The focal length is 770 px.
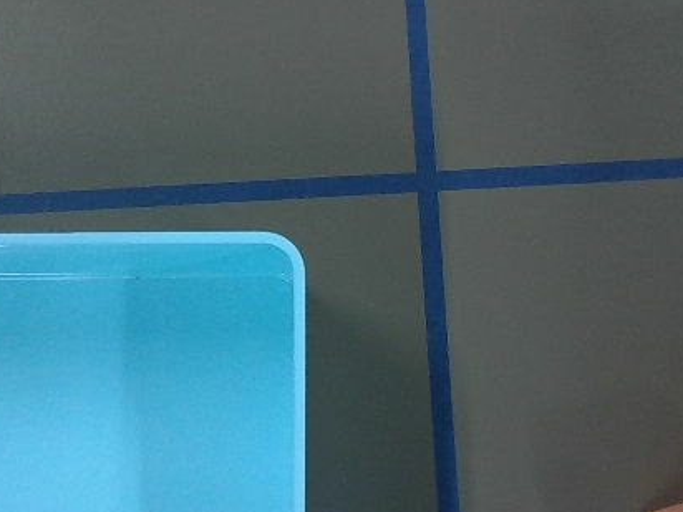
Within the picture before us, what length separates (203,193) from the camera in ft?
1.279

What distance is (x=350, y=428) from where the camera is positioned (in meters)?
0.382

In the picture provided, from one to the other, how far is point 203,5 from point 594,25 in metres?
0.203

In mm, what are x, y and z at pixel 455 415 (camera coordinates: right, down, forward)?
(56, 78, 381)

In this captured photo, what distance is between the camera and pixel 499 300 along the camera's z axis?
0.384 meters

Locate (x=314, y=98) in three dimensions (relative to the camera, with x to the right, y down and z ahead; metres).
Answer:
(-0.014, -0.081, 0.392)

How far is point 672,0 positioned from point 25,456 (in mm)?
398

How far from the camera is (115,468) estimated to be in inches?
14.94

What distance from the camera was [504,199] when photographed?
387mm

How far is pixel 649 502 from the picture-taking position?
0.376 m

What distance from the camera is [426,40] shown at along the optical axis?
0.392 metres

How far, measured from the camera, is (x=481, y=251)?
385mm

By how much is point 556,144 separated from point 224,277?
0.591 feet

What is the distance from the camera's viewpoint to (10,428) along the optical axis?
1.252ft

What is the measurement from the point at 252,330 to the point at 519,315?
13.3cm

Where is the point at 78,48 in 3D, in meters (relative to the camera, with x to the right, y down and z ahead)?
(-0.136, -0.107, 0.395)

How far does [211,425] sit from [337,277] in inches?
3.72

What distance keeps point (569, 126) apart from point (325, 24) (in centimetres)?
13.6
